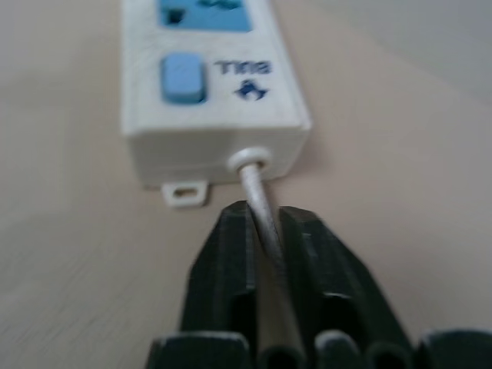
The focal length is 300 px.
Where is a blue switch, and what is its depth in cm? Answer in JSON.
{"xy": [183, 77], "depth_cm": 9.2}
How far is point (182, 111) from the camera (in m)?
0.09
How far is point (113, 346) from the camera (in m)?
0.09
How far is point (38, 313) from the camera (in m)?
0.09
